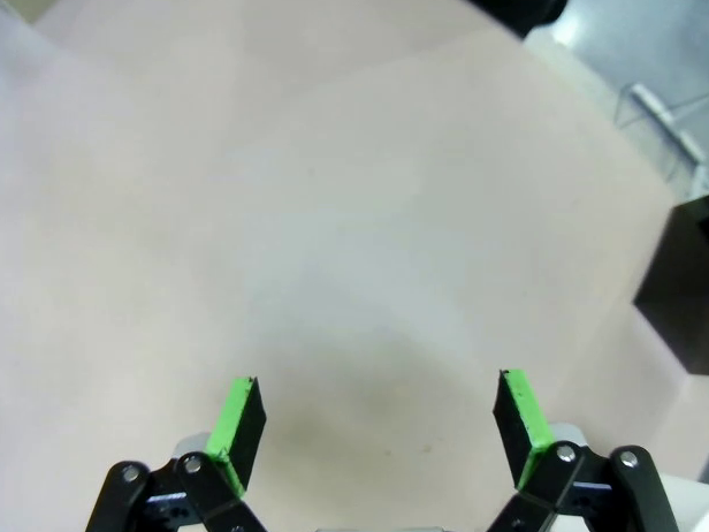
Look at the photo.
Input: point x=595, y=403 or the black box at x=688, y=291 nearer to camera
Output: The black box at x=688, y=291 is nearer the lens.
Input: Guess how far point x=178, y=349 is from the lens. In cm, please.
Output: Close to 24.7cm.
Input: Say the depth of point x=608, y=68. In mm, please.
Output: Looks like 1462mm.
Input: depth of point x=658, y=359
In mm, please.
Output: Point x=658, y=359 sits about 291mm away.
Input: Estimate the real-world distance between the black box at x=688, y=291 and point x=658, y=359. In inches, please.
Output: Roughly 3.5in.
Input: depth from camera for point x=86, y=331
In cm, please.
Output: Estimated at 23.9cm.
